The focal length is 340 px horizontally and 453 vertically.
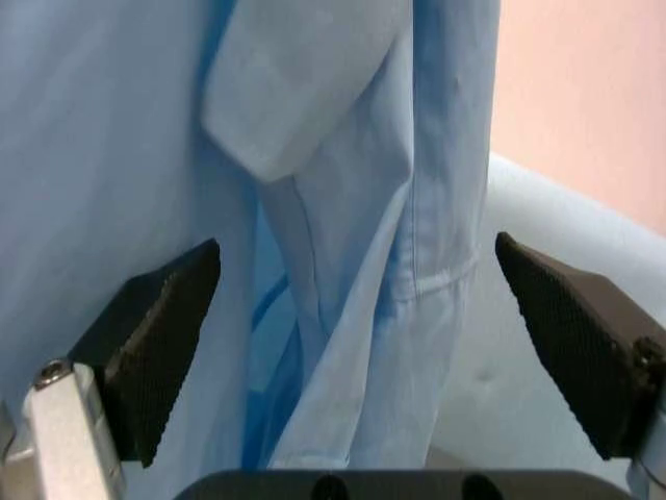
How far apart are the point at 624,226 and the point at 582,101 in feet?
0.507

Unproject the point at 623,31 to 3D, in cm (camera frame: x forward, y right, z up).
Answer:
(48.0, 42.3, 23.5)

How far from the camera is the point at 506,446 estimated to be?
53.3cm

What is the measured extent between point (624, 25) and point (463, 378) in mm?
449

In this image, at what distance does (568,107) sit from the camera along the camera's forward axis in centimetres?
51.9

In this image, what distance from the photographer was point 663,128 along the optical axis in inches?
19.41

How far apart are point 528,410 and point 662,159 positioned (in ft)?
1.140

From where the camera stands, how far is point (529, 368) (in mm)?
503

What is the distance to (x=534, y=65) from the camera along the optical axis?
0.520 m

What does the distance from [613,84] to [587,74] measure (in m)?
0.037

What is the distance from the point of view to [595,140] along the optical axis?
1.705 feet

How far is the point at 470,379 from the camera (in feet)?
1.728

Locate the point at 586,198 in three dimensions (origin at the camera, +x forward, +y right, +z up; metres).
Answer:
(0.511, 0.394, 0.059)

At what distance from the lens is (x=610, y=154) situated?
519 millimetres

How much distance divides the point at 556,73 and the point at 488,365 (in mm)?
353

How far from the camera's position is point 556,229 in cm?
46.9

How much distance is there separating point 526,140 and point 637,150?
155 millimetres

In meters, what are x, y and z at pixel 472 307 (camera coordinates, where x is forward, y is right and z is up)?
(0.506, 0.216, -0.065)
